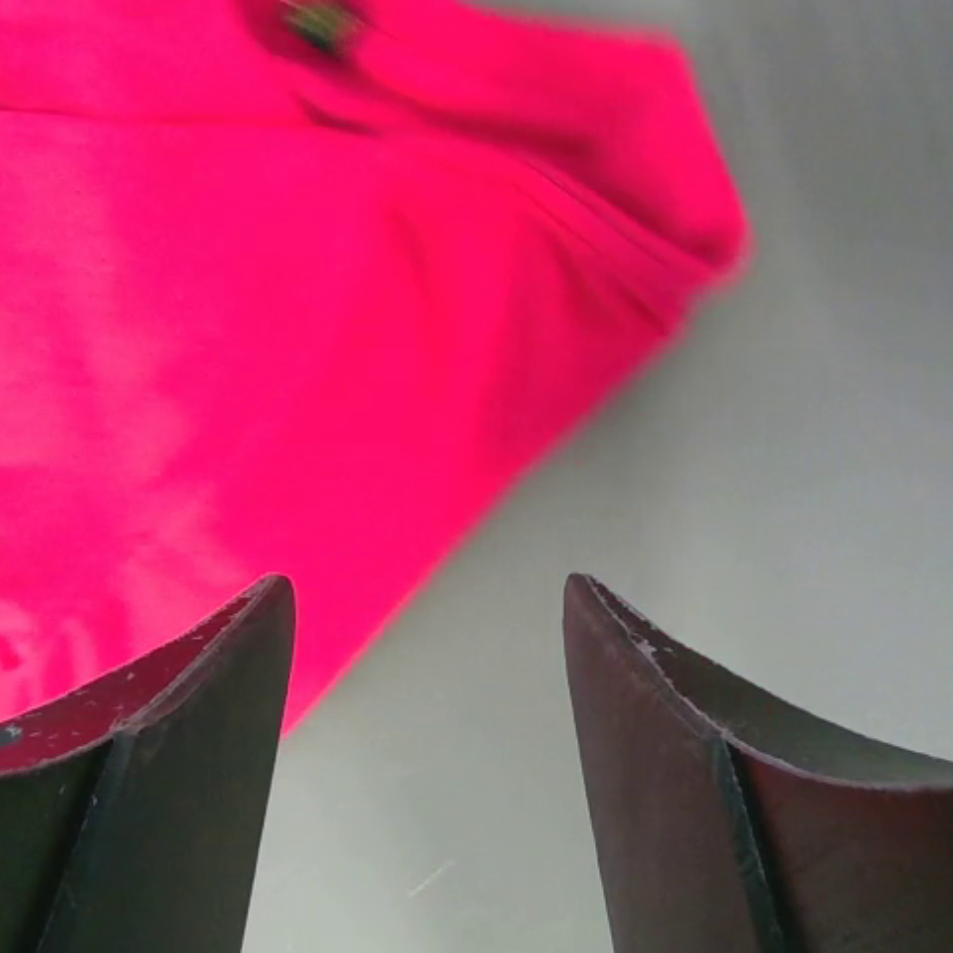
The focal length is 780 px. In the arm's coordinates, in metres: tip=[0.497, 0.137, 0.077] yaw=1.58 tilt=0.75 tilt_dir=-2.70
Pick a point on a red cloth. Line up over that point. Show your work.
Red cloth: at (197, 306)
Going straight down, the gripper lands at: (505, 522)
Error right in the picture ~ -0.087 m
Error up in the picture ~ 0.053 m
Picture right, in the arm's axes = (cos(yaw), sin(yaw)) = (cos(1.58), sin(1.58)) = (-0.009, 1.000)
Picture up, in the arm's axes = (-sin(yaw), cos(yaw)) = (-1.000, -0.009)
Move = error right * picture right + error up * picture up = -0.087 * (-0.009, 1.000) + 0.053 * (-1.000, -0.009) = (-0.052, -0.087) m
Goal = tip + move = (0.497, 0.137) + (-0.052, -0.087) = (0.445, 0.050) m
Length of the move = sqrt((-0.052)**2 + (-0.087)**2) = 0.101 m
Lined up before the move (within 0.02 m)? 0.101 >= 0.02, so no
